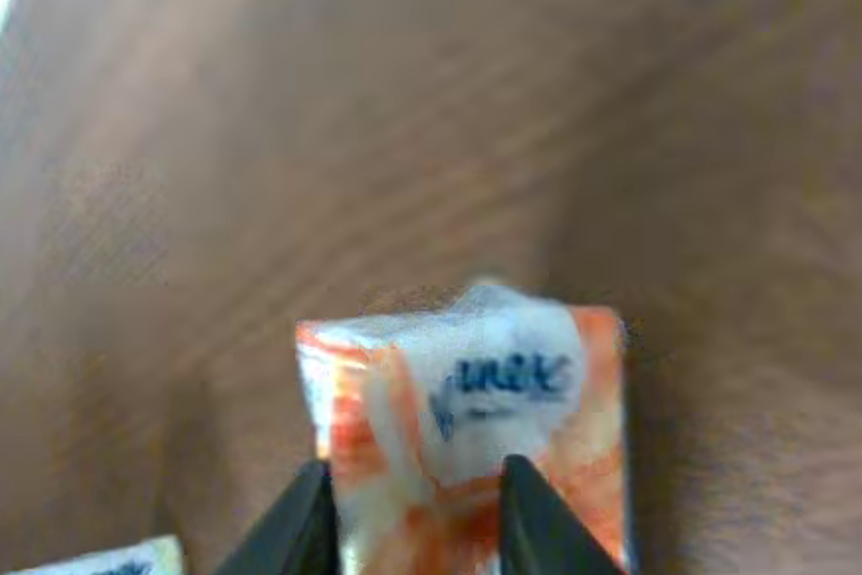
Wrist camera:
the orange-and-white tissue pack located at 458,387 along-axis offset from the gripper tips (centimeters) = 0.6
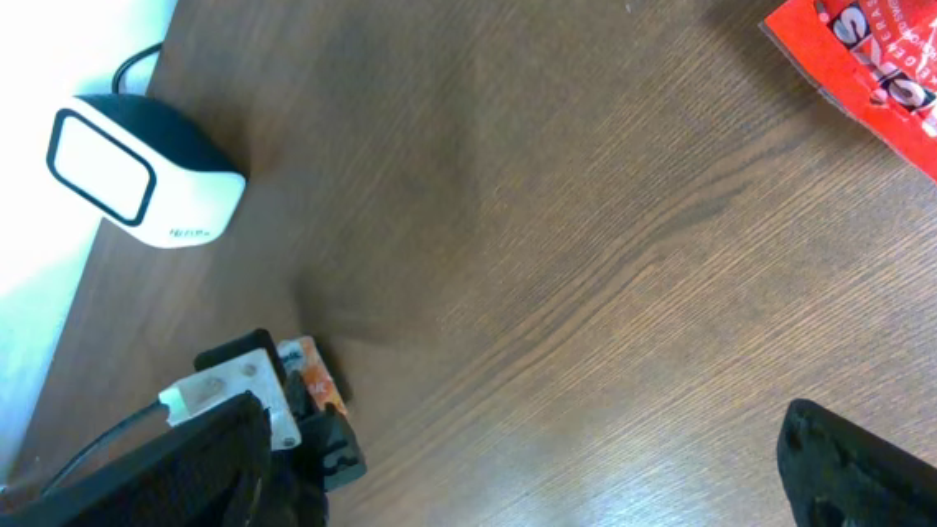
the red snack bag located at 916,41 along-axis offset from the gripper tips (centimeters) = 14.9
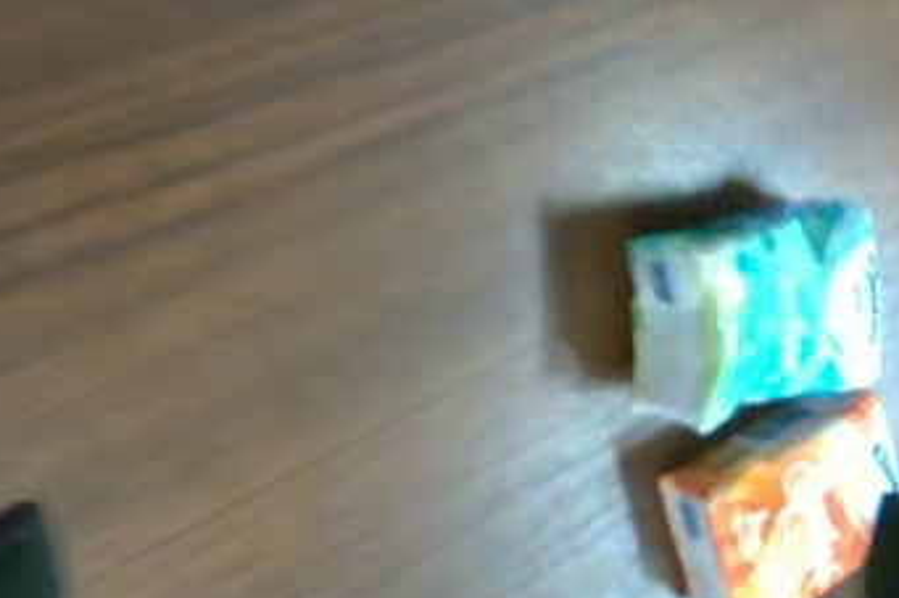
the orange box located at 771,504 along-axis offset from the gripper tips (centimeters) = 12.1
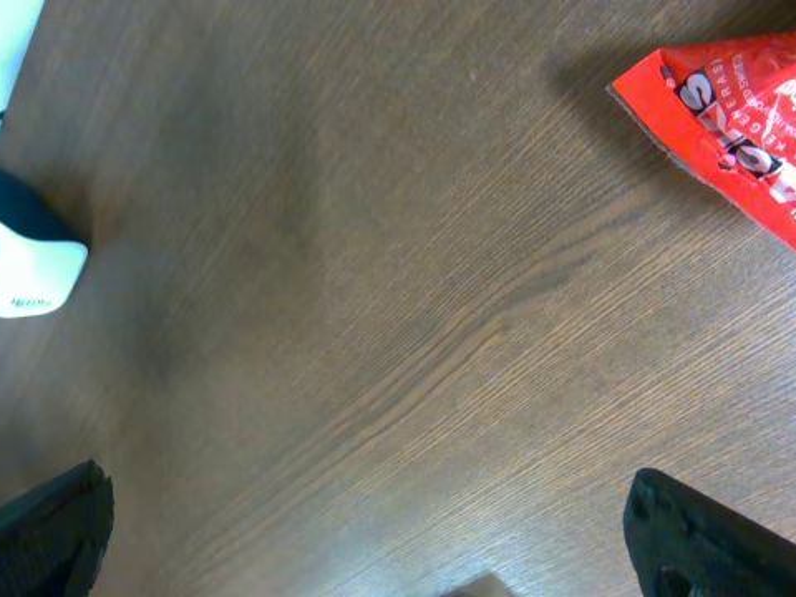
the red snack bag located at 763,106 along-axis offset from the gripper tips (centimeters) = 14.9
